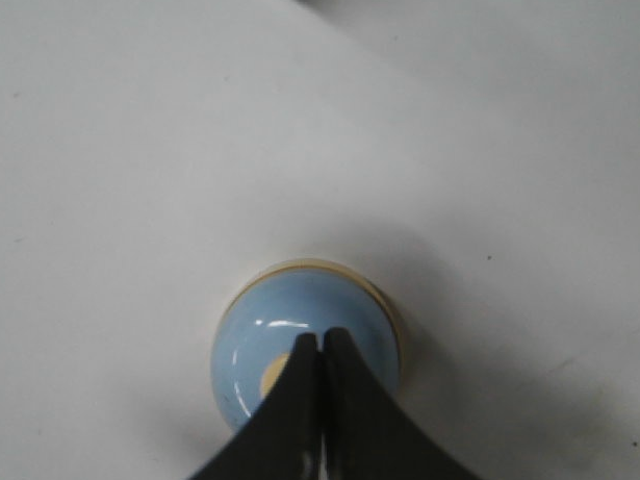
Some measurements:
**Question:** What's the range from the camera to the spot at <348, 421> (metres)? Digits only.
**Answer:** 0.078

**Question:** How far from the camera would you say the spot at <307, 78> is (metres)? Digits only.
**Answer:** 0.185

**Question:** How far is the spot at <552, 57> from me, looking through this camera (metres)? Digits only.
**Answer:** 0.182

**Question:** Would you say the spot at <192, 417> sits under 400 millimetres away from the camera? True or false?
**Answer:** True

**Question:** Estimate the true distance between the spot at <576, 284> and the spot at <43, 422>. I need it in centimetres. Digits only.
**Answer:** 19.5

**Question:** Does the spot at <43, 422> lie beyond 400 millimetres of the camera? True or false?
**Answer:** False

